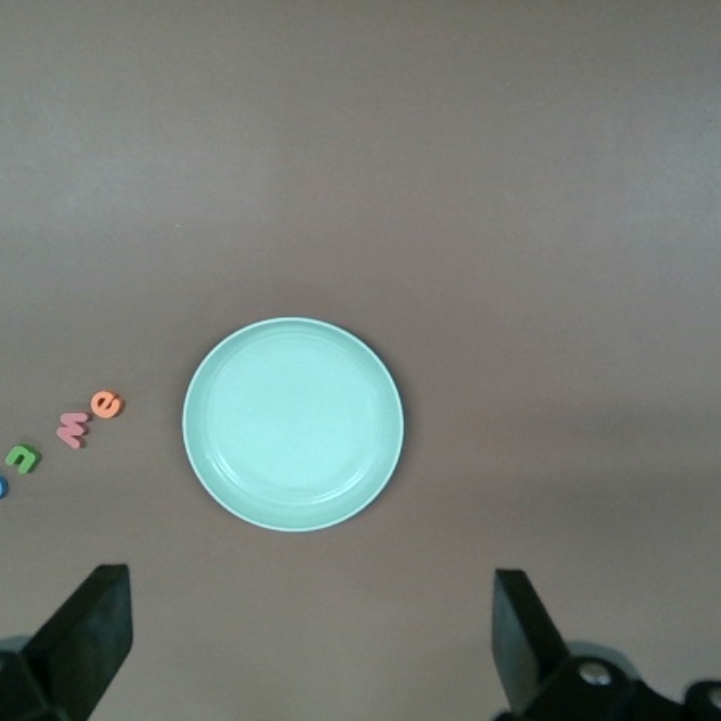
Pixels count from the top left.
Question: can u tell if the pale green plate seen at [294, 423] is left or right of gripper
Use a full sentence.
Answer: Horizontally, the pale green plate is offset from the gripper to the left.

Question: What is the depth gap between the gripper fingertips and the pale green plate, along the approach direction only? Use a full sentence.
Answer: Along the tool axis, the pale green plate sits beyond the tool tip by 41.1 cm.

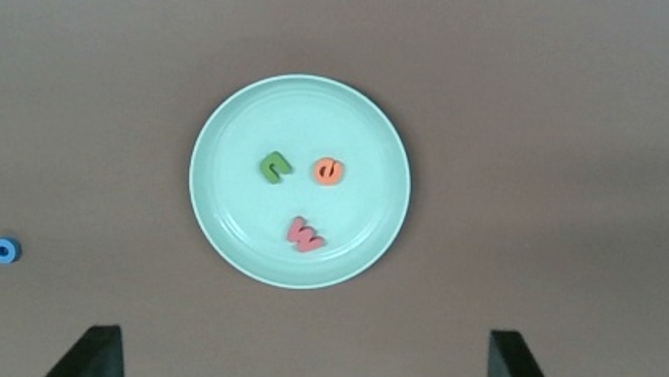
Question: can u tell if the green plate seen at [356, 124] is left or right of gripper
Use a full sentence.
Answer: Horizontally, the green plate seen at [356, 124] is offset from the gripper to the right.

Question: What is the depth gap between the gripper fingertips and the green plate seen at [356, 124], along the approach direction only? Use a full sentence.
Answer: Along the tool axis, the green plate seen at [356, 124] sits beyond the tool tip by 40.6 cm.

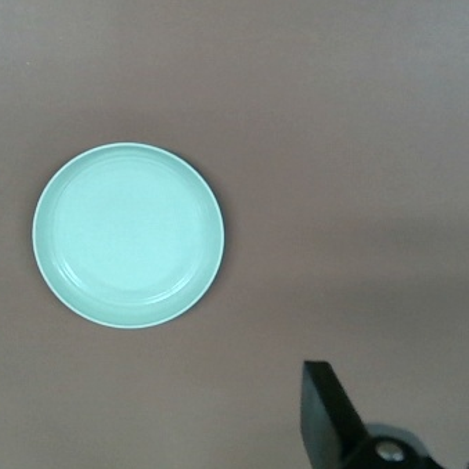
Question: can u tell if the green plate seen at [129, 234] is left or right of gripper
Use a full sentence.
Answer: Horizontally, the green plate is offset from the gripper to the left.

Question: What is the depth gap between the gripper fingertips and the green plate, along the approach direction only? Use a full sentence.
Answer: Along the tool axis, the green plate sits beyond the tool tip by 41.1 cm.

